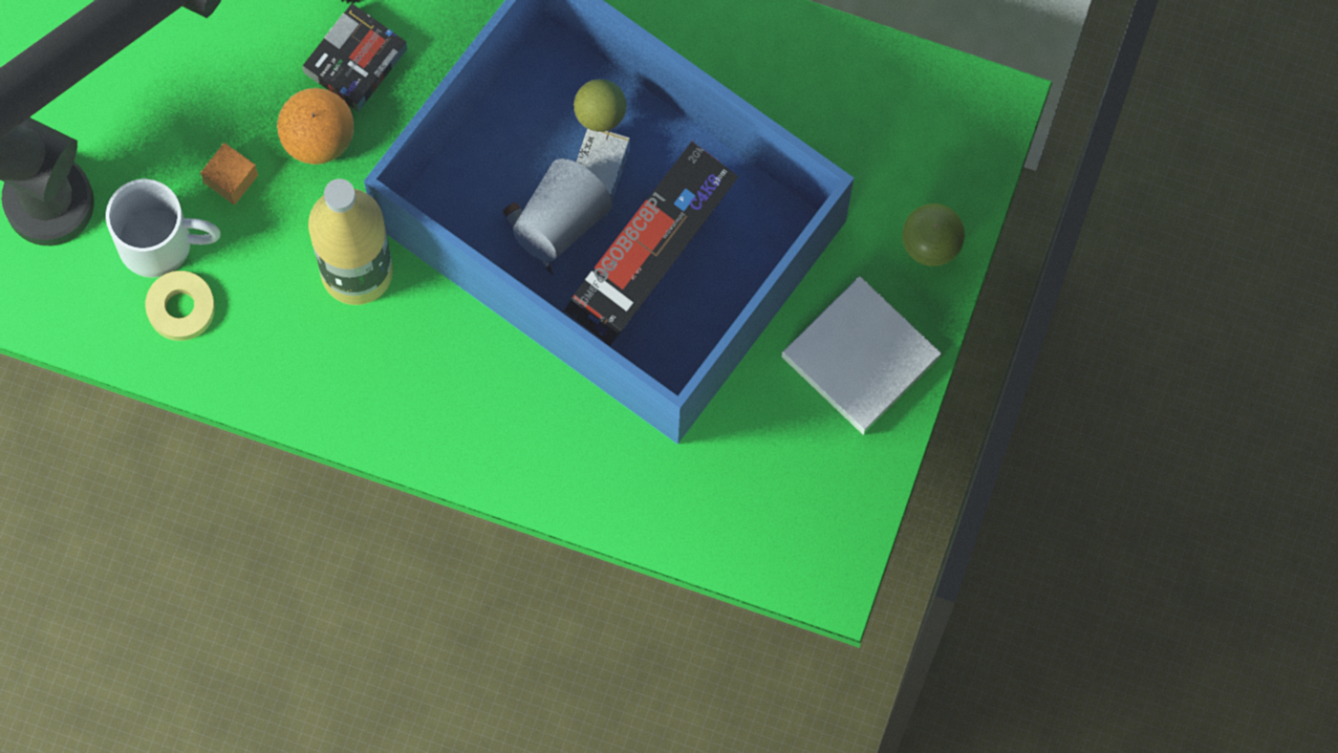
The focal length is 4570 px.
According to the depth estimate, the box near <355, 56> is 4.8 m from the camera.
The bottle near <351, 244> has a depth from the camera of 4.6 m.
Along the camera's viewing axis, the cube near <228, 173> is 4.8 m out.
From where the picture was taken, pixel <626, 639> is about 5.5 m away.
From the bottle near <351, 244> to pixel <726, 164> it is 0.5 m.
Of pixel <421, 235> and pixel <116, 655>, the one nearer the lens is pixel <421, 235>.
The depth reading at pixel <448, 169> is 4.8 m.
